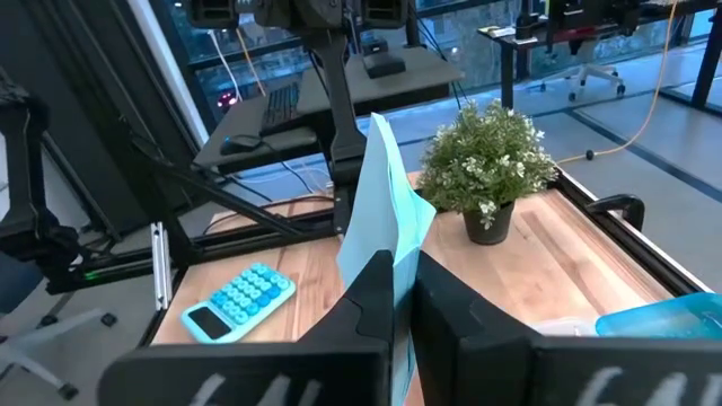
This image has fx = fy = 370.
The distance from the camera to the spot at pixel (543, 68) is 12 feet.
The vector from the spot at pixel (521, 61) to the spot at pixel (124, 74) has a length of 11 feet.
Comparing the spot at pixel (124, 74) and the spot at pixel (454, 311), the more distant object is the spot at pixel (124, 74).
